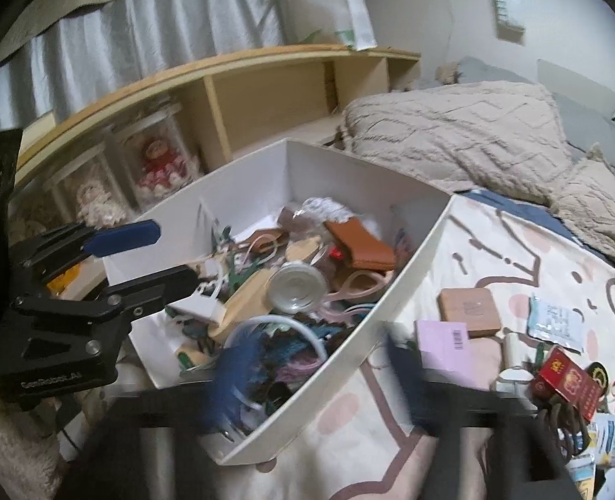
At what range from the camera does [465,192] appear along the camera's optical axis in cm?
44.9

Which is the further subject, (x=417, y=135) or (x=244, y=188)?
(x=417, y=135)

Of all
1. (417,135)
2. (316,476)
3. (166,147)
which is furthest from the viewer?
(166,147)

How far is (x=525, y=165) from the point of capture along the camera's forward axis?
1.338 ft

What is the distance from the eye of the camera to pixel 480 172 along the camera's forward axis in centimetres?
43.7

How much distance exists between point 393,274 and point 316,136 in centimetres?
59.5

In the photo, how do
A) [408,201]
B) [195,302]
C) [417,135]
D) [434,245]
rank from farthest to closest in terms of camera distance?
1. [417,135]
2. [408,201]
3. [434,245]
4. [195,302]

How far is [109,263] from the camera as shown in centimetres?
21.8

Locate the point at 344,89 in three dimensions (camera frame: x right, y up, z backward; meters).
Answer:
(0.145, 0.670, -0.920)

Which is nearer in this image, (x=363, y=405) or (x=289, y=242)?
(x=363, y=405)

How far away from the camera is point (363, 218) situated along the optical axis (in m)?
0.331

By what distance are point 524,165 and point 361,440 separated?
0.620 m

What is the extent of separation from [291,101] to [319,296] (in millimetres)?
846

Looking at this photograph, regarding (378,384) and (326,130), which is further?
(326,130)

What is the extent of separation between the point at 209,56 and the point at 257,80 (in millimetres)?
185

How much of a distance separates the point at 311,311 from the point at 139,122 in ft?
1.570

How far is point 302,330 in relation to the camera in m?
0.177

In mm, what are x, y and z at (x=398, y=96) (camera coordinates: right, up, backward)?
(231, 403, -554)

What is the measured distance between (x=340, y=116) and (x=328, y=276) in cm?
86.1

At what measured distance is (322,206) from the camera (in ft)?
1.148

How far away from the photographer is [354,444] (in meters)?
0.172

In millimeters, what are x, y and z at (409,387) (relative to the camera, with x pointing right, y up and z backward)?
(31, -42, -67)

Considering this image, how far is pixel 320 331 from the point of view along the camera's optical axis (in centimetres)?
18.4
